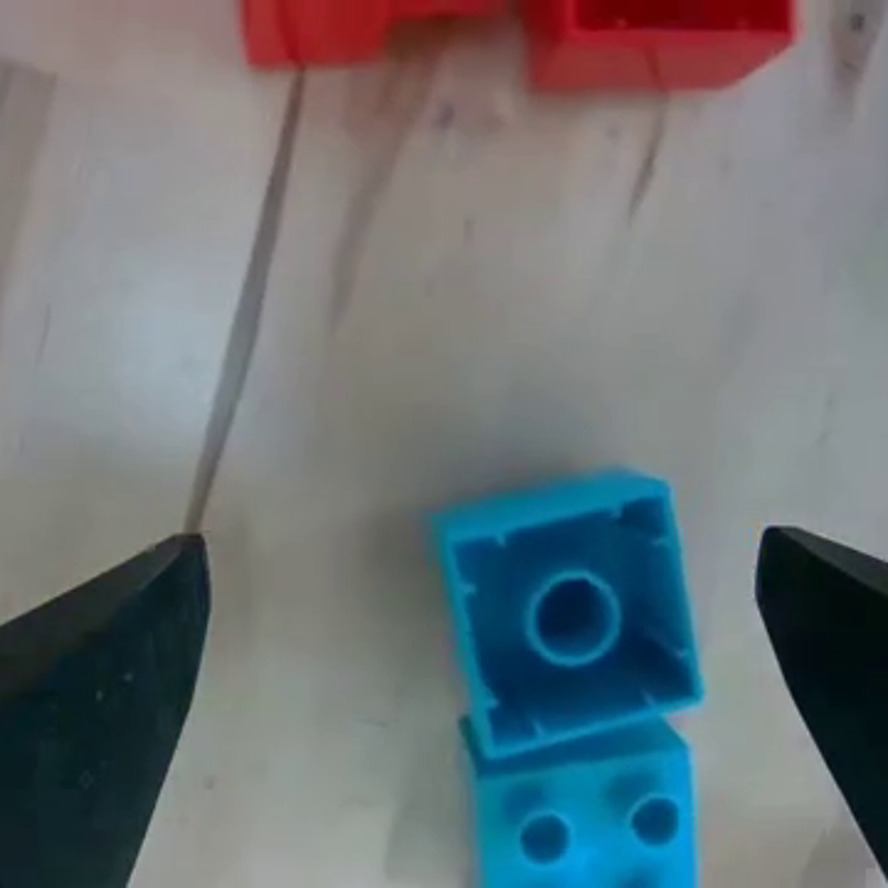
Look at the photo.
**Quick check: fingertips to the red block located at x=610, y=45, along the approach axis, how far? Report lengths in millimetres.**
21 mm ahead.

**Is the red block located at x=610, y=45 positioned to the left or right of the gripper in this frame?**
My answer: right.

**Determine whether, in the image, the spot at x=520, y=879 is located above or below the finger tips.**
In the image, the spot at x=520, y=879 is below the finger tips.

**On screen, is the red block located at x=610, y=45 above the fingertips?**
Yes.

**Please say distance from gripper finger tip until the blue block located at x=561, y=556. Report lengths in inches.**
It's 0.3 in.

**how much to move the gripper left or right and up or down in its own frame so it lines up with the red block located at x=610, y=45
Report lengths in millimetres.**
You'd move 14 mm to the right and 68 mm up.

